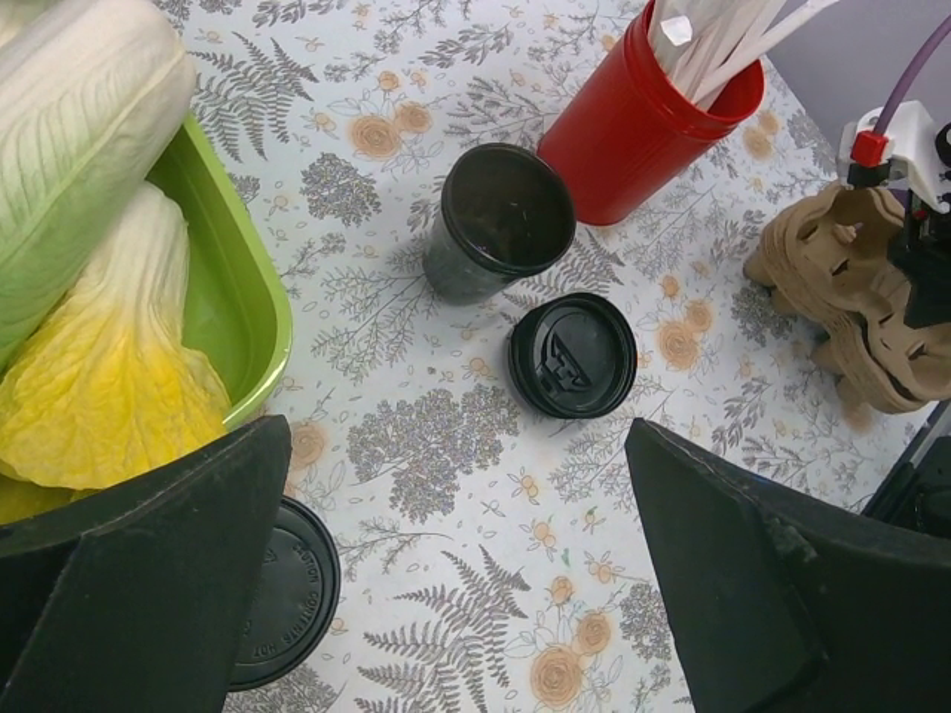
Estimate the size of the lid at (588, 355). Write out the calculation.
True size: about 9.8 cm
Edges: (508, 355), (635, 355)
Size in the image = 635 - 508 = 127 px
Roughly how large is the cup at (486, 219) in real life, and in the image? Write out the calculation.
True size: about 10.1 cm
Edges: (426, 250), (562, 182)
Size in the image = sqrt((562 - 426)^2 + (250 - 182)^2) = 152 px
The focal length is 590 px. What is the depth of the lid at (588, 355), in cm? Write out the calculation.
Distance from the camera = focal length * true size / size in the image = 590 * 9.8 / 127 = 45.5 cm
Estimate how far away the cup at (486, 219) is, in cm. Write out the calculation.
Distance from the camera = focal length * true size / size in the image = 590 * 10.1 / 152 = 39.2 cm
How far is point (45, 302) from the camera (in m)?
0.251
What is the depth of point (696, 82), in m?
0.402
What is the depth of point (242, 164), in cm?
42.2
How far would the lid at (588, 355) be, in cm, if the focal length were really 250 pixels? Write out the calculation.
Distance from the camera = focal length * true size / size in the image = 250 * 9.8 / 127 = 19.3 cm
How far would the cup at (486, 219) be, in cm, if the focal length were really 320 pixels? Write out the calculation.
Distance from the camera = focal length * true size / size in the image = 320 * 10.1 / 152 = 21.3 cm
